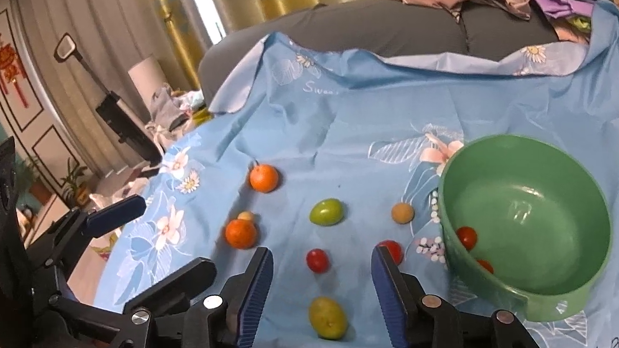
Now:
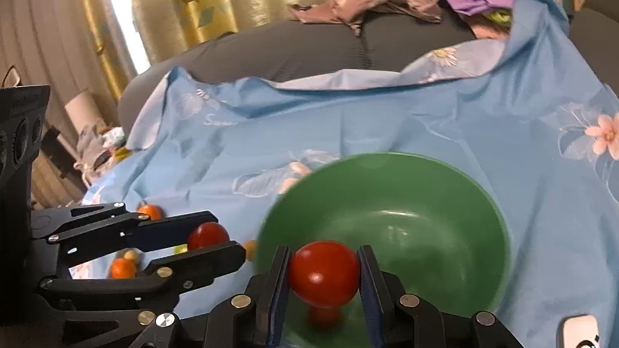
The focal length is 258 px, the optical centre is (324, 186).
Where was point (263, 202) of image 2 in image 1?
[400, 168]
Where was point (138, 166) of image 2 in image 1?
[233, 128]
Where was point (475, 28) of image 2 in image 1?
[558, 30]
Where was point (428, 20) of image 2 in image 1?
[520, 16]
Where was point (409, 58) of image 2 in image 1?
[505, 50]
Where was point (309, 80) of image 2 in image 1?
[414, 58]
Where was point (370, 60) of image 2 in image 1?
[468, 47]
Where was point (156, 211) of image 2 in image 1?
[273, 171]
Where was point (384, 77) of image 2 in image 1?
[484, 65]
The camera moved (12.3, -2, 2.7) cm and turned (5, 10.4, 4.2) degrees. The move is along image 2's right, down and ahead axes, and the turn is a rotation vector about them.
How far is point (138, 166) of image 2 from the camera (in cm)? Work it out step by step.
Same point in image 1: (233, 128)
Lens distortion: too large to triangulate
Estimated depth ~ 49.2 cm
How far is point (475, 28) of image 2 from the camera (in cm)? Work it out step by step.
Same point in image 1: (558, 30)
Lens distortion: too large to triangulate
Estimated depth ~ 45.1 cm
